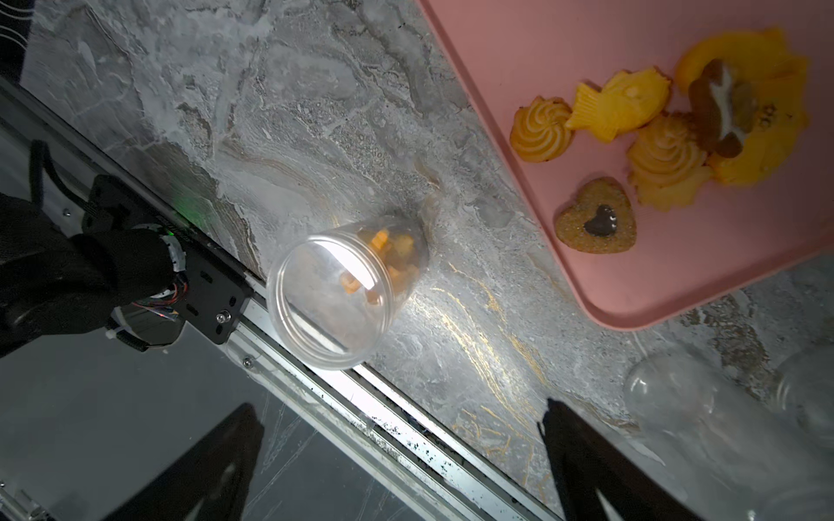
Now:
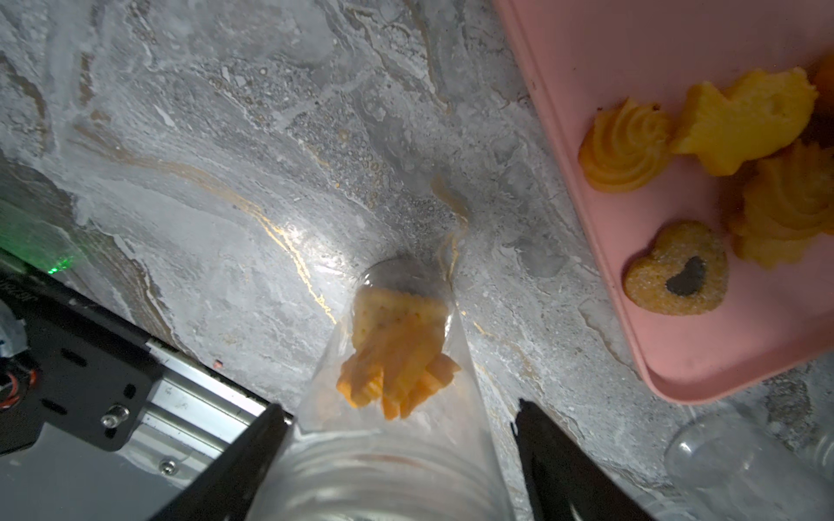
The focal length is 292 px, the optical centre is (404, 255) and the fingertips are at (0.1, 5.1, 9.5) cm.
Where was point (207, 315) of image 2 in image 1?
[279, 254]
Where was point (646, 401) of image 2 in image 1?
[597, 336]
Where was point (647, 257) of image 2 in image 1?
[570, 207]
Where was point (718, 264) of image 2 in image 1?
[623, 209]
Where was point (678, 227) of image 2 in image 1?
[588, 184]
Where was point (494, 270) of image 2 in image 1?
[460, 223]
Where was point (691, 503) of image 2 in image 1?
[662, 448]
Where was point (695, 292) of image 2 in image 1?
[611, 233]
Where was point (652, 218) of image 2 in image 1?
[572, 180]
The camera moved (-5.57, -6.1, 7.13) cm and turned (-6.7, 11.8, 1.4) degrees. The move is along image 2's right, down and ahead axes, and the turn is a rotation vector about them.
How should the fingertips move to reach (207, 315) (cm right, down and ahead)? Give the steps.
Same point in image 1: (279, 254)
Lens distortion: small
With the camera's turn undone = (279, 254) rotated by (6.7, -11.8, -1.4) degrees = (198, 222)
Shift in y = 222 - 315 = -93 px
Pixels from centre = 222 - 255 = -33 px
Depth = (focal length * move down - pixels from centre * move ahead) / shift = (292 * (-6.1) - (-33) * 7.13) / (-93) = (-1781.2 - (-235.29)) / (-93) = -1545.91 / (-93) = 16.6 cm
Right of the camera ~ -11.2 cm
Down from the camera ~ 3.2 cm
From the fingertips = (right, down, depth) - fingertips = (-11.2, 3.2, 16.6) - (0.1, 5.1, 9.5) = (-11.3, -1.9, 7.1) cm
If I closed now, would that point be between the fingertips? no
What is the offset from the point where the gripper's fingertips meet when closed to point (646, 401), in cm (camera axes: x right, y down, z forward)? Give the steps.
Same point in image 1: (597, 336)
Lens distortion: small
With the camera's turn undone = (597, 336) rotated by (6.7, -11.8, -1.4) degrees = (518, 290)
Shift in x = 518 - 646 = -128 px
Pixels from centre = 518 - 404 = 114 px
Depth = (focal length * move right - pixels from centre * move ahead) / shift = (292 * (-5.57) - 114 * 7.13) / (-128) = (-1626.44 - 812.82) / (-128) = -2439.26 / (-128) = 19.1 cm
Right of the camera ~ 15.9 cm
Down from the camera ~ 9.0 cm
From the fingertips = (right, down, depth) - fingertips = (15.9, 9.0, 19.1) - (0.1, 5.1, 9.5) = (15.8, 3.9, 9.6) cm
If I closed now, would that point be between the fingertips? no
